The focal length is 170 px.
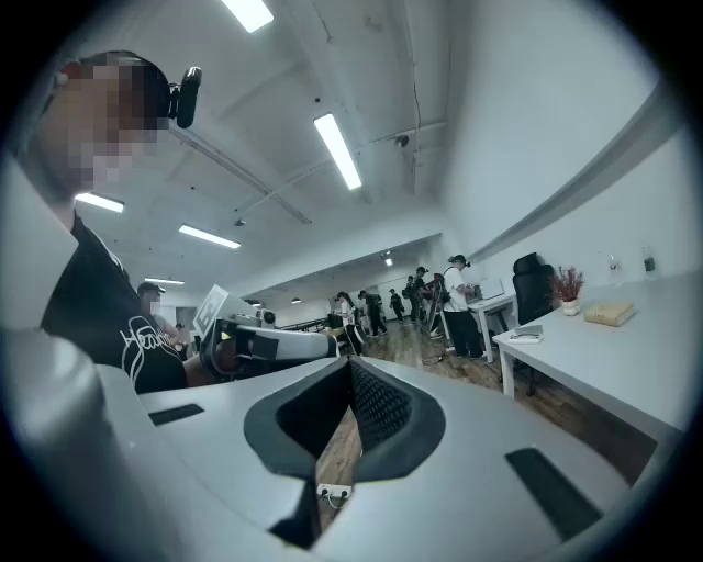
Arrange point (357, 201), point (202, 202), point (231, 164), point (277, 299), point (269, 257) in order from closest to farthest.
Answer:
point (231, 164)
point (202, 202)
point (357, 201)
point (269, 257)
point (277, 299)

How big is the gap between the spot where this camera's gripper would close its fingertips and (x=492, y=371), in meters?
2.305

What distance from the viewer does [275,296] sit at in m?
5.680

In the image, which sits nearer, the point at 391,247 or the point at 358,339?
the point at 391,247

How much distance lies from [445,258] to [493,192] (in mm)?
1934

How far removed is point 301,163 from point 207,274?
4.946m

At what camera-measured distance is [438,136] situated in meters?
1.760

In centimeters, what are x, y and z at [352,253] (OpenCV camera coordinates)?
(3.7, -52.0, 344.3)

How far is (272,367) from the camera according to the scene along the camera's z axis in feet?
0.516

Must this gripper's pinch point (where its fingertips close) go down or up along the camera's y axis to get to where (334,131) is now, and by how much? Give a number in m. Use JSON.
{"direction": "up", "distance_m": 1.530}

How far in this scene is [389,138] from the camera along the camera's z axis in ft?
5.637

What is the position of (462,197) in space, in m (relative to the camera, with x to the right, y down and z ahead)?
(1.631, -1.173, 2.005)

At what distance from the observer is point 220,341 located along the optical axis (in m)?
0.160

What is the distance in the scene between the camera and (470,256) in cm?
239.3

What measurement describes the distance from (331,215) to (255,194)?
1.659m

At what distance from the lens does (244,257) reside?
4313mm

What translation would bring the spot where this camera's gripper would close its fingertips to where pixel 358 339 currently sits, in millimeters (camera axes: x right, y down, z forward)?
(202, 1391, 3635)

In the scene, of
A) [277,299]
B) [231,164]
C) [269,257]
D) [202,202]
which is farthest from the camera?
[277,299]

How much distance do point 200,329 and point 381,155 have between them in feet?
9.640

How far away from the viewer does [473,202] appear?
1.794 metres

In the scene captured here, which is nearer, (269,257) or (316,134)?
(316,134)

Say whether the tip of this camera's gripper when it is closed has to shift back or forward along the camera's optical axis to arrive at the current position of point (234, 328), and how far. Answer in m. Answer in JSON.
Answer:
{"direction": "forward", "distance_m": 0.063}

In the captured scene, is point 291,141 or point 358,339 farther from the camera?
point 358,339

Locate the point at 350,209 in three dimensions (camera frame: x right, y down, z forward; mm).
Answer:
(15, -1526, 3532)

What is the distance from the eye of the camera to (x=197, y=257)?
12.420ft

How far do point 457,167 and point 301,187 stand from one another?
251.0 cm

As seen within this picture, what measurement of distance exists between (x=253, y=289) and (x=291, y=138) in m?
3.737
